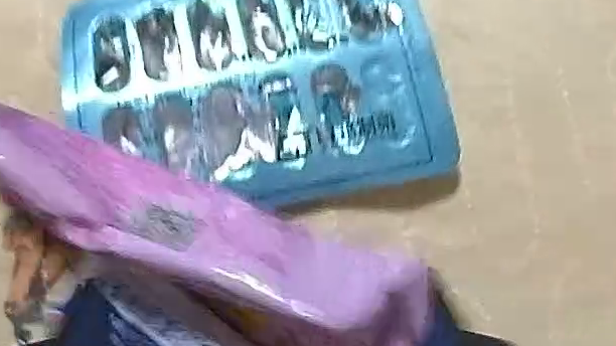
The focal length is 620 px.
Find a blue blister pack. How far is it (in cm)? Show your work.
Position in the image: (289, 80)
Edge pixels: (66, 119), (435, 55)
Apparent size = √((435 − 66)² + (119 − 55)²) = 375 px
Physical size ≈ 9.7 cm
Depth = focal length × physical size ÷ apparent size = 620 × 9.7 ÷ 375 = 16.0 cm
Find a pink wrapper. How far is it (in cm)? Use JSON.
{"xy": [328, 321], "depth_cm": 10.7}
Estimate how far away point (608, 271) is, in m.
0.15
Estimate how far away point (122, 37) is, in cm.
15.7
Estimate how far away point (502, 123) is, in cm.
16.6
